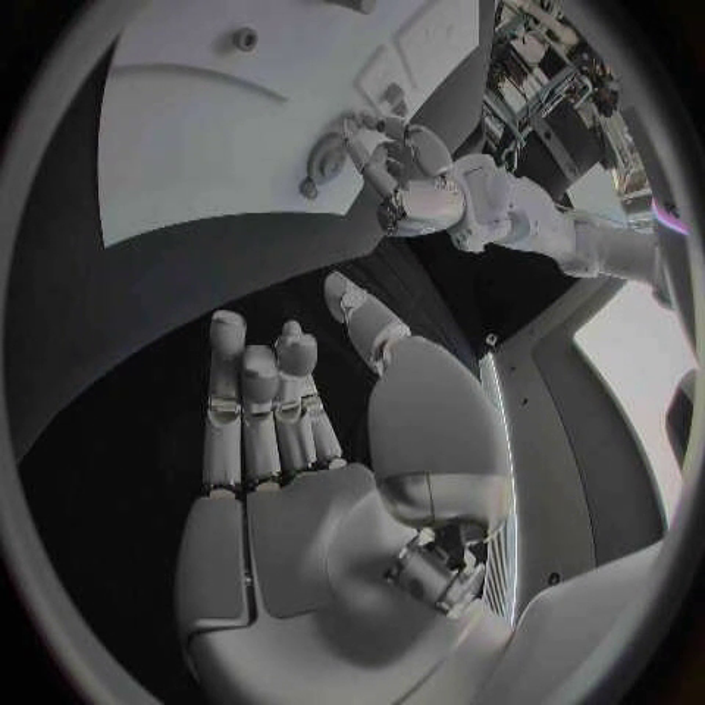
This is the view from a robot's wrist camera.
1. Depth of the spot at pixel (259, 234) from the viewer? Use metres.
About 0.245 m.
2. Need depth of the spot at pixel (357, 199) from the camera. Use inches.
About 14.7 in.
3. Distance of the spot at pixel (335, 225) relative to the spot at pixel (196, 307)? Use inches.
About 12.0 in.
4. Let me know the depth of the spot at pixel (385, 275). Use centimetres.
About 209.7 cm.
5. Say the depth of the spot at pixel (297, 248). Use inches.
About 14.0 in.
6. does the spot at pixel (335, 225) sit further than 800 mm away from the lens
No.
